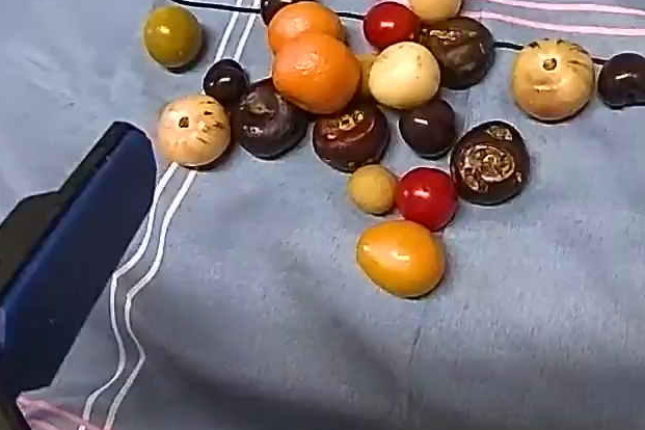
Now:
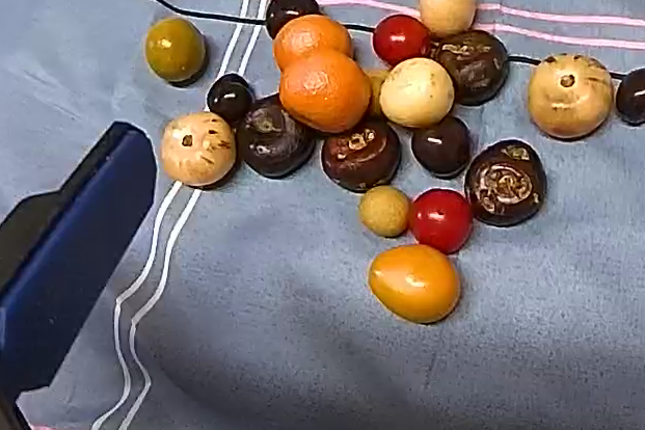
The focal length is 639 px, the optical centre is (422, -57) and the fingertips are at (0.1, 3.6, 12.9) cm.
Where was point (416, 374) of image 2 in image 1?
[401, 348]
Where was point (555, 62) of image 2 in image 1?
[538, 47]
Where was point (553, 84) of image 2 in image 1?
[536, 67]
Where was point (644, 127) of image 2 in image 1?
[625, 110]
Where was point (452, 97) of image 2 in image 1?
[438, 79]
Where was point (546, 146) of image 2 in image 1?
[530, 128]
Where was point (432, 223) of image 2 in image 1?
[418, 200]
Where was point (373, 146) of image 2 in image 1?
[362, 127]
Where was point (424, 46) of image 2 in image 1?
[412, 32]
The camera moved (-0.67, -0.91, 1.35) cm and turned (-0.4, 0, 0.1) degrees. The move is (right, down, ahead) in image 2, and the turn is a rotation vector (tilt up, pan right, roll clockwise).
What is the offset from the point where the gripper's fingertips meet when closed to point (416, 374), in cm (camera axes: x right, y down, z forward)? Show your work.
Match in image 1: (401, 348)
Lens distortion: too large to triangulate
Depth by eye ≈ 24.7 cm
Right of the camera ≈ -0.2 cm
Down from the camera ≈ 20.0 cm
From the fingertips = (right, down, depth) - fingertips = (-0.2, 20.0, 24.7) - (0.1, 3.6, 12.9) = (-0.3, 16.4, 11.8) cm
Between the fingers? no
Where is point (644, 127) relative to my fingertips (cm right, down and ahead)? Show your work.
Match in image 1: (625, 110)
Lens distortion: too large to triangulate
Depth by eye ≈ 32.2 cm
Right of the camera ≈ 12.1 cm
Down from the camera ≈ 10.0 cm
From the fingertips = (right, down, depth) - fingertips = (12.1, 10.0, 32.2) - (0.1, 3.6, 12.9) = (12.0, 6.4, 19.3) cm
Between the fingers? no
